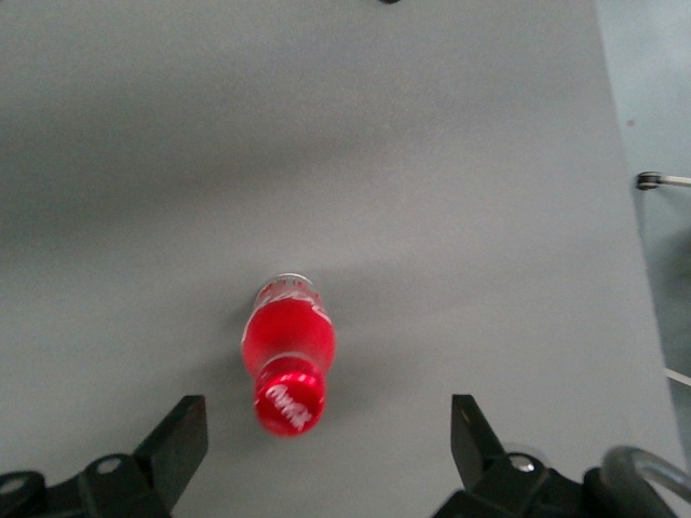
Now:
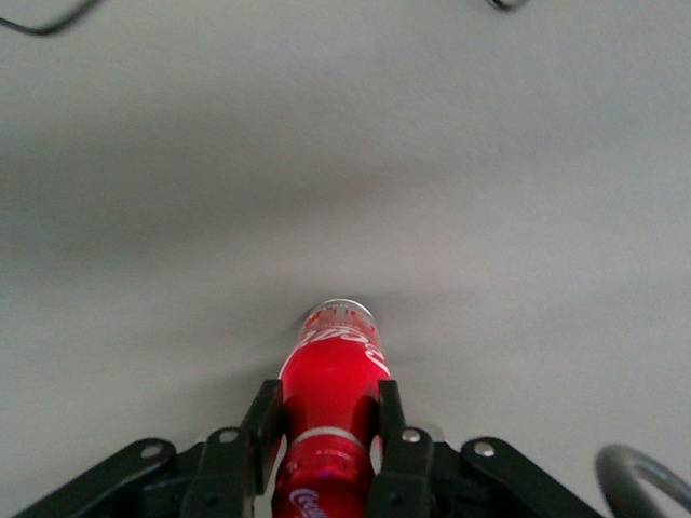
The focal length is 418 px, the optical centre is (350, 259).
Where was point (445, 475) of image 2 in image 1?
on the gripper
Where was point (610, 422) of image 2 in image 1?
[502, 355]
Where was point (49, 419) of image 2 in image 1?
out of view
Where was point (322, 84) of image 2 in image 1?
[229, 73]
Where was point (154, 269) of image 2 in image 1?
[85, 251]
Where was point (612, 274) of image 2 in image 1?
[496, 229]
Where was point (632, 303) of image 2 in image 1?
[514, 253]
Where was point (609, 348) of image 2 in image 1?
[498, 292]
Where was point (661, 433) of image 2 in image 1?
[543, 360]
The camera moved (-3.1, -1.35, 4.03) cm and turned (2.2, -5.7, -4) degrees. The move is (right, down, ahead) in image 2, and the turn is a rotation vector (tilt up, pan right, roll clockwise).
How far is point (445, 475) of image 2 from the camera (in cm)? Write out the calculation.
In image 1: it moves with the camera, so can't triangulate
Depth by eye ≈ 9.8 cm
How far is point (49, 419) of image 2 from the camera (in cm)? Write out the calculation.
In image 1: out of view, so can't triangulate
Depth by eye ≈ 28.8 cm
